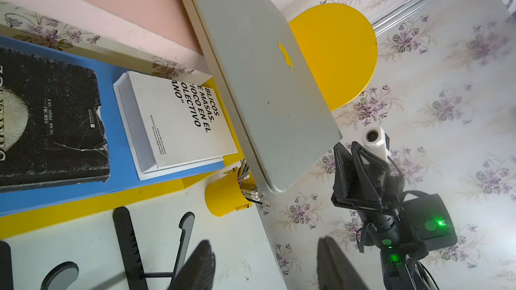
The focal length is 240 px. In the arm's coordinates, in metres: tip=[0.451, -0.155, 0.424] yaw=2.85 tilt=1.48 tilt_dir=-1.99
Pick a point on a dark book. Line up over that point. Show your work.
Dark book: pixel (15, 133)
Going straight down, the gripper lands at: (249, 256)
Offset right in the picture ≈ -0.090 m
Offset up in the picture ≈ 0.144 m
Picture right, in the arm's axes = (cos(yaw), sin(yaw)) = (cos(2.85), sin(2.85)) = (-0.958, 0.287)
Picture up, in the arm's axes = (-sin(yaw), cos(yaw)) = (-0.287, -0.958)
Move = offset right × picture right + offset up × picture up = -0.090 × (-0.958, 0.287) + 0.144 × (-0.287, -0.958) = (0.045, -0.164) m
Goal = tip + move = (0.451, -0.155) + (0.045, -0.164) = (0.496, -0.319) m
Distance to move = √(0.045² + (-0.164)²) = 0.170 m
Lined up before moving (within 0.02 m)? 0.170 ≥ 0.02, so no
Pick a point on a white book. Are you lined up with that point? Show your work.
White book: pixel (175, 122)
Going straight down, the gripper lands at: (249, 256)
Offset right in the picture ≈ 0.044 m (measured parallel to the ground, though from here the point appears left of the landing spot)
Offset up in the picture ≈ 0.284 m
Picture right, in the arm's axes = (cos(yaw), sin(yaw)) = (cos(2.85), sin(2.85)) = (-0.958, 0.287)
Picture up, in the arm's axes = (-sin(yaw), cos(yaw)) = (-0.287, -0.958)
Move = offset right × picture right + offset up × picture up = 0.044 × (-0.958, 0.287) + 0.284 × (-0.287, -0.958) = (-0.124, -0.259) m
Goal = tip + move = (0.451, -0.155) + (-0.124, -0.259) = (0.327, -0.414) m
Distance to move = √((-0.124)² + (-0.259)²) = 0.287 m
Lined up (within 0.02 m)? 0.287 ≥ 0.02, so no
